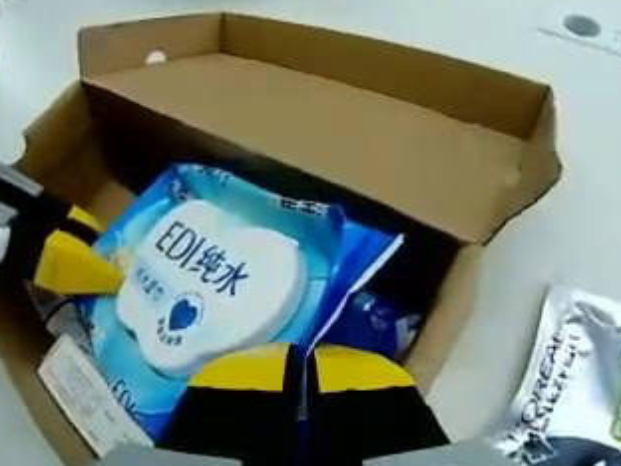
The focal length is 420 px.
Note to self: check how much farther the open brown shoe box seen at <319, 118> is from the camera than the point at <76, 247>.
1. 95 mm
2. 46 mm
2
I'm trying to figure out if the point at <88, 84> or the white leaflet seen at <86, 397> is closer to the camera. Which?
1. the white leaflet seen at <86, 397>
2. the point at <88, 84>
1
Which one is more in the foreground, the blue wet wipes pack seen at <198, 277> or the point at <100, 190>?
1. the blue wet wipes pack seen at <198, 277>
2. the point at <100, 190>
1
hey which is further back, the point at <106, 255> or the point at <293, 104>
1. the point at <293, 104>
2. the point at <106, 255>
1
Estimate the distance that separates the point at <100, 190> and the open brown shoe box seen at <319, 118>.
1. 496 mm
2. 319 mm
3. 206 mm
3
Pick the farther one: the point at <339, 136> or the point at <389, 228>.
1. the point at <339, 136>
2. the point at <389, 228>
1
